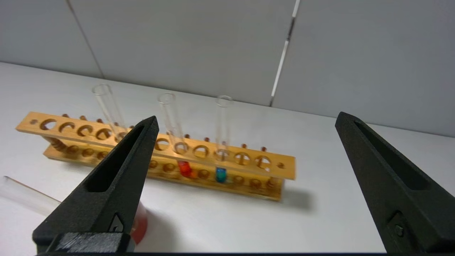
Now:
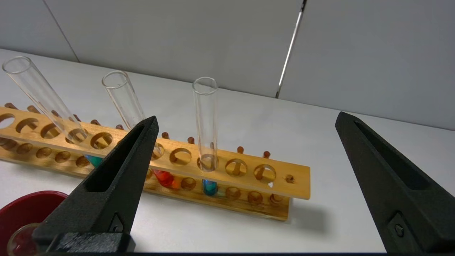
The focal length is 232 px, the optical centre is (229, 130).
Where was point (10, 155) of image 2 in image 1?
[61, 155]
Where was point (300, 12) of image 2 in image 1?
[287, 41]
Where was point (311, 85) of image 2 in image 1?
[298, 95]
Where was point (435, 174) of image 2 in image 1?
hidden
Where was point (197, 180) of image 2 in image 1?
[210, 171]
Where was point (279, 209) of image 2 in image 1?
[274, 191]
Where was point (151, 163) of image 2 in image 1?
[181, 157]
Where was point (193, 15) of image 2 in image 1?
[204, 43]
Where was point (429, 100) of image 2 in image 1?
[390, 107]
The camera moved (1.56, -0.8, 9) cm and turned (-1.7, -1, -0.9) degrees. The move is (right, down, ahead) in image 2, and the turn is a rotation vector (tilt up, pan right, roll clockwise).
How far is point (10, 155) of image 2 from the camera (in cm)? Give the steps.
Match in image 1: (61, 155)
Lens distortion: small
Without the rotation = (61, 155) rotated by (1.7, 1, 0.9) degrees = (67, 145)
Parallax in x = 67 - 10 = 57 px
Pixels from centre = 67 - 229 = -162 px
Depth = (focal length * move right - pixels from centre * move ahead) / parallax = (232 * 1.56 - (-162) * 9) / 57 = (361.92 - (-1458)) / 57 = 1819.92 / 57 = 31.9 cm
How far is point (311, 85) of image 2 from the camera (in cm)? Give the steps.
Match in image 1: (298, 95)
Lens distortion: small
Without the rotation = (298, 95) rotated by (1.7, 1, 0.9) degrees = (303, 89)
Parallax in x = 303 - 311 = -8 px, too small to triangulate
Depth by eye ≈ 38.4 cm
